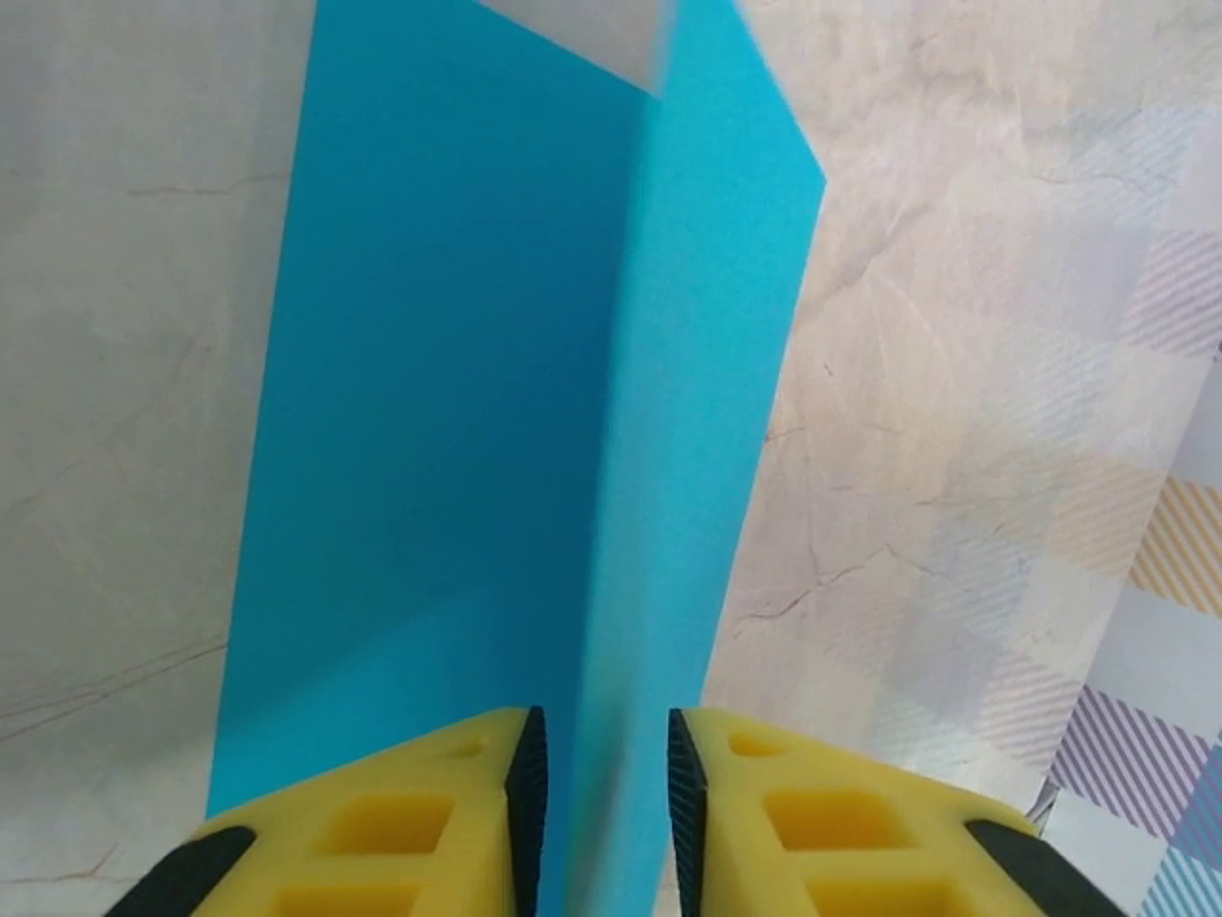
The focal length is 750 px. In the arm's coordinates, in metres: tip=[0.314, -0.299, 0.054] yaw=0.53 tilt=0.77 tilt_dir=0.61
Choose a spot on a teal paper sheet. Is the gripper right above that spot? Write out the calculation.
Teal paper sheet: at (541, 258)
Where the gripper would land: (459, 634)
Gap right in the image ≈ 0.018 m
Gap up in the image ≈ 0.054 m
Image right, in the arm's axes = (cos(yaw), sin(yaw)) = (cos(0.53), sin(0.53)) = (0.863, 0.506)
Image up, in the arm's axes = (-sin(yaw), cos(yaw)) = (-0.506, 0.863)
Move = gap right * image right + gap up * image up = 0.018 * (0.863, 0.506) + 0.054 * (-0.506, 0.863) = (-0.012, 0.056) m
Target = tip + move = (0.314, -0.299) + (-0.012, 0.056) = (0.302, -0.243) m
Distance to move = sqrt((-0.012)^2 + 0.056^2) = 0.057 m
Lined up (within 0.02 m)? 0.057 >= 0.02, so no
